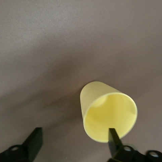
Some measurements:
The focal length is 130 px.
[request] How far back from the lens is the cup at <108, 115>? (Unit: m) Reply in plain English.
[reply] Measured from the camera, the cup at <108, 115> is 0.233 metres away.
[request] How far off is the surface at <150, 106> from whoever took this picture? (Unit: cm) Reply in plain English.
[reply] The z-distance from the camera to the surface at <150, 106> is 29.1 centimetres.
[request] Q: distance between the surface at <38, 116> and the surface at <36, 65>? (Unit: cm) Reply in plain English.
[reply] The direct distance between the surface at <38, 116> and the surface at <36, 65> works out to 9.7 centimetres.
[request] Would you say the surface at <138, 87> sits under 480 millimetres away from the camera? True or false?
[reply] true
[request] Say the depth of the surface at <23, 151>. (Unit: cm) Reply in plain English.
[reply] The surface at <23, 151> appears at a camera distance of 10.4 centimetres.
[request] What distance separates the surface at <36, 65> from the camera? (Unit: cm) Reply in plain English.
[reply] The estimated depth of the surface at <36, 65> from the camera is 21.7 centimetres.
